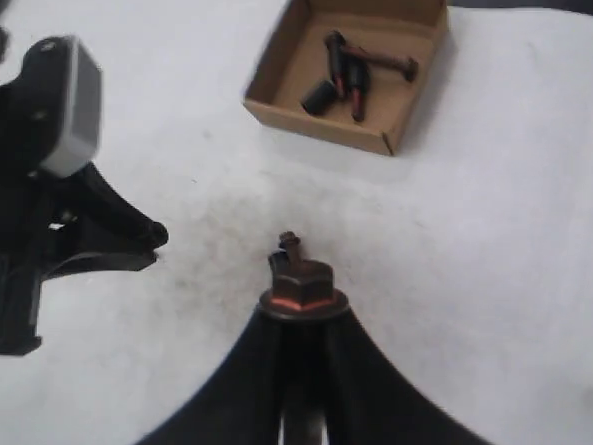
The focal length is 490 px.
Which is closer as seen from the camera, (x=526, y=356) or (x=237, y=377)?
(x=237, y=377)

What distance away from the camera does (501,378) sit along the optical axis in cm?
35.0

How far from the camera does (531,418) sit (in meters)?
0.335

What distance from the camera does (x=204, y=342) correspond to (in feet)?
1.457

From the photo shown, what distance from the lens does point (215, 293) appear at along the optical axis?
458 mm

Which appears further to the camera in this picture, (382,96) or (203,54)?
(203,54)

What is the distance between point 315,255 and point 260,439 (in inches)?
14.50

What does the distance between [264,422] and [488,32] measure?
0.469 m

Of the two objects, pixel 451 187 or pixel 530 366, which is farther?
pixel 451 187

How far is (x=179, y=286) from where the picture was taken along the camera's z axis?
47.5 cm

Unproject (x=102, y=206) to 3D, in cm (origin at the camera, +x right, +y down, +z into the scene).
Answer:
(-12.1, -1.0, 31.1)

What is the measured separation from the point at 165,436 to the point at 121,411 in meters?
0.431

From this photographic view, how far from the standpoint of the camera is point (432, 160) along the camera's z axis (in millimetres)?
427

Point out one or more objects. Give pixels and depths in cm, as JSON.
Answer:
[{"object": "cardboard box", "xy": [313, 122], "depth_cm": 44.0}]

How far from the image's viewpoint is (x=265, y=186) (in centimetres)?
47.9

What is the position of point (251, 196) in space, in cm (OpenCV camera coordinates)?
(-4.4, -2.6, 48.1)

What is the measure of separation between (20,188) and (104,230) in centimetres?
6.0

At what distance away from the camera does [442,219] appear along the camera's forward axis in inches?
15.98
